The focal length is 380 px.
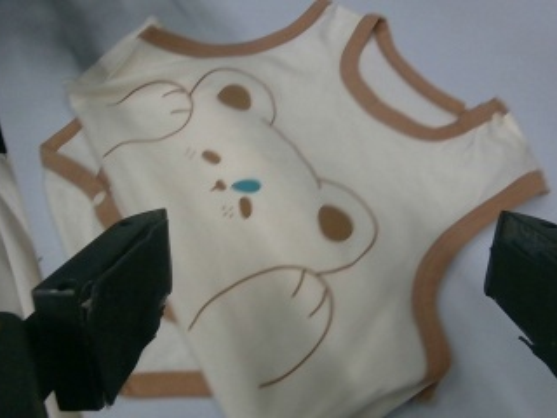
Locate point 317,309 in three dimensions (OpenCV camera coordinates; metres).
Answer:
(0.019, 0.049, 0.186)

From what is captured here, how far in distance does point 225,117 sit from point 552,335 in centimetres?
21.7

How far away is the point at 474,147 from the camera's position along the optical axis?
0.230 m

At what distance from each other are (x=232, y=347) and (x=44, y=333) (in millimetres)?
128

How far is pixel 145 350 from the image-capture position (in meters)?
0.183

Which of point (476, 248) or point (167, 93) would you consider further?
point (167, 93)

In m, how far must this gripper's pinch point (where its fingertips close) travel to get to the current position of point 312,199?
0.105

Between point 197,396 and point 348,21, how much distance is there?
0.917 feet

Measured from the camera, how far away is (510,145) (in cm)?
22.9

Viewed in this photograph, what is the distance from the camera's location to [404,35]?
0.285m

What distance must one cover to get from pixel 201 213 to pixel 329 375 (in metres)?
0.109

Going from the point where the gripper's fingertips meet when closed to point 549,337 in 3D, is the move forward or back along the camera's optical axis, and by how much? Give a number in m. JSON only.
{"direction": "back", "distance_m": 0.041}

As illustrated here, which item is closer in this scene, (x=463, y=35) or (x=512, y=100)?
(x=512, y=100)

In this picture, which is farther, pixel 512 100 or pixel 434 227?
pixel 512 100

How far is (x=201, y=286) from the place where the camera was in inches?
7.72

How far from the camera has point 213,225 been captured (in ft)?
0.698

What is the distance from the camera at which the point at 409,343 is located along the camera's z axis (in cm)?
17.5

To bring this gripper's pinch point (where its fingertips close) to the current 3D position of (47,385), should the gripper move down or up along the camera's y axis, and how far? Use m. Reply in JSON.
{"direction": "down", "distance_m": 0.023}

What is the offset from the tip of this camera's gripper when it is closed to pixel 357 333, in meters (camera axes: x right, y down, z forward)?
(0.025, 0.053, 0.066)

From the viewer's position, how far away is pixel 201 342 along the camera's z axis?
18.3 centimetres

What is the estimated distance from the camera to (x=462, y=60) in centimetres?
26.8

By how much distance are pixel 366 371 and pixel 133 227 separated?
0.438ft

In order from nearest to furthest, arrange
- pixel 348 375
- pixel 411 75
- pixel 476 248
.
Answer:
pixel 348 375
pixel 476 248
pixel 411 75

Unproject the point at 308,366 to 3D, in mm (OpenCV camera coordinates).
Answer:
(14, 73, 174)

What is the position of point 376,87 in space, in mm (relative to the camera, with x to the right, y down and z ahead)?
(68, -84, 259)

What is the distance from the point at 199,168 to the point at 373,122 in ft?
0.375

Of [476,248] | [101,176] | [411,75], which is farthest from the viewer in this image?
[411,75]
